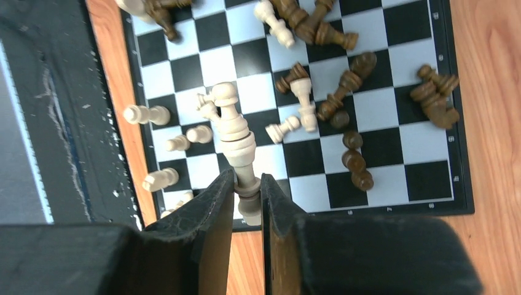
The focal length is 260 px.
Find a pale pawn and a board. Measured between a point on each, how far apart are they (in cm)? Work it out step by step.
Pale pawn: at (277, 130), depth: about 22.2 cm
Board: at (227, 50), depth: about 23.8 cm
Offset across the image: about 8.6 cm
Depth offset = 23.8 - 22.2 = 1.6 cm
Straight-line distance = sqrt(offset across the image^2 + depth offset^2) = sqrt(8.6^2 + 1.6^2) = 8.7 cm
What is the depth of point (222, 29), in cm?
23.8
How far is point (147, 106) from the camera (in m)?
0.261
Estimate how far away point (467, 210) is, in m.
0.206
